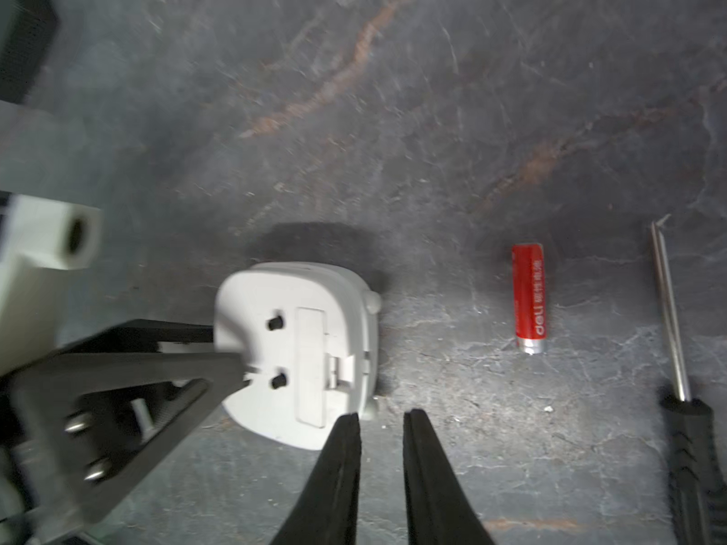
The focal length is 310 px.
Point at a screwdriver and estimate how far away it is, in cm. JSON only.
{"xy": [688, 448], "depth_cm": 12.4}
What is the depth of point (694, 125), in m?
0.124
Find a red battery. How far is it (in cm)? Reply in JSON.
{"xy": [529, 297], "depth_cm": 14.0}
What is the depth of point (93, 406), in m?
0.136
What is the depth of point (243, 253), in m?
0.218
